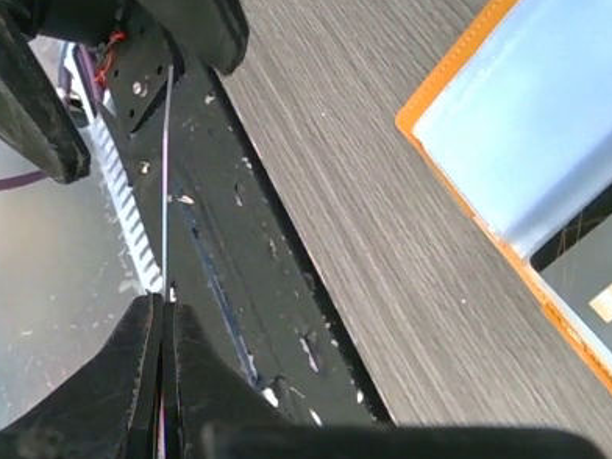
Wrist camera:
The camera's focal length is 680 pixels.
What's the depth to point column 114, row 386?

Point column 114, row 386 sits about 8.8 cm away.

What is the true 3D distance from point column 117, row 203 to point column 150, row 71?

Around 9.8 cm, point to point.

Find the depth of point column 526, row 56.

26.3 cm or so.

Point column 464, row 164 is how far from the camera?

Maybe 27.6 cm.

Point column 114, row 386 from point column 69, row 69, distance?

Approximately 49.5 cm.

